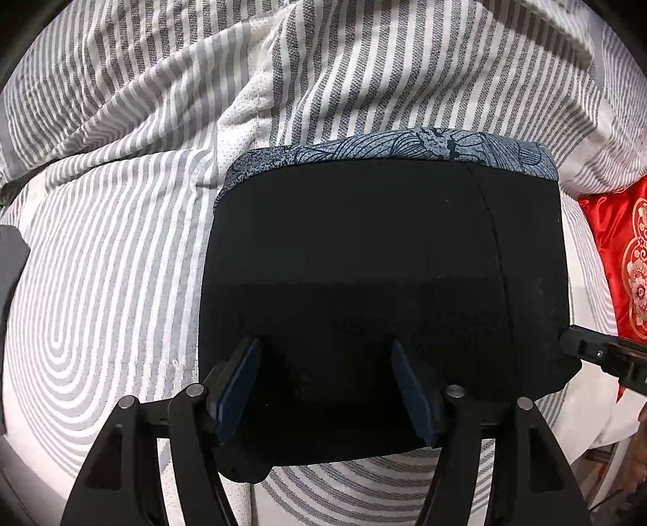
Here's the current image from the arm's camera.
Along the camera's viewing axis, how much farther is the spot at pixel <347, 158> than the spot at pixel <301, 446> in mm? Return JSON.
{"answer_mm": 50}
depth of the spot at pixel <205, 130> relative to the spot at pixel <341, 309>, how much more
Measure in mm. Return JSON.
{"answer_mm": 93}
Tell me how far it is between the spot at pixel <209, 250> and the spot at pixel <205, 130>. Measure in mm. Return JSON.
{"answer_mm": 146}
Range to the spot at pixel <209, 250> in mm? Return JSON.
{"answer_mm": 144}
What's the as-the-crow-flies distance from the spot at pixel <347, 158> to the spot at pixel <425, 220> in mm? Return JSON.
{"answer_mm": 60}
How far off is the spot at pixel <301, 446> from the spot at pixel <341, 309> in mm? Return JSON.
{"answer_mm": 69}
